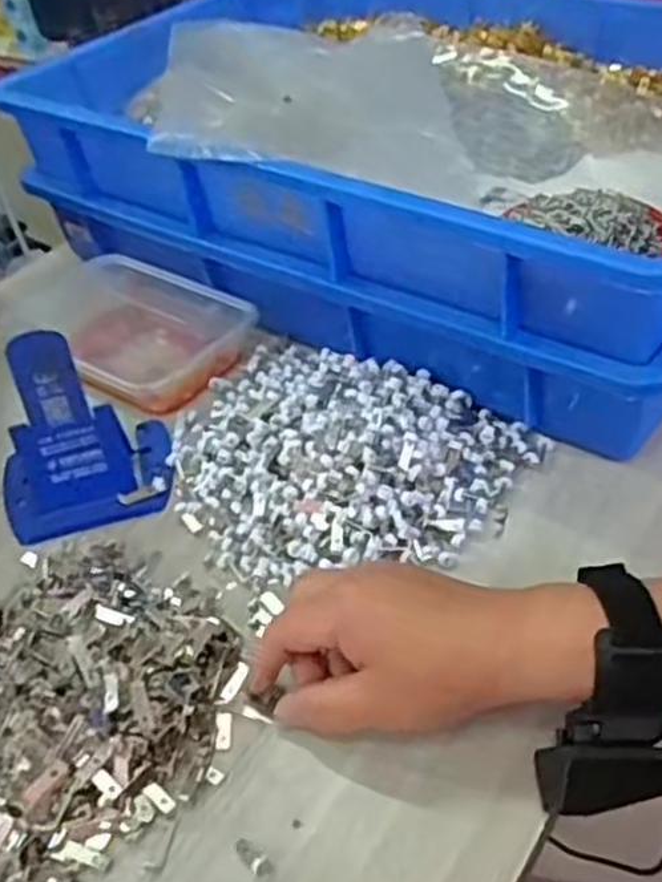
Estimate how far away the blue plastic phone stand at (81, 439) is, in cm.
51.9
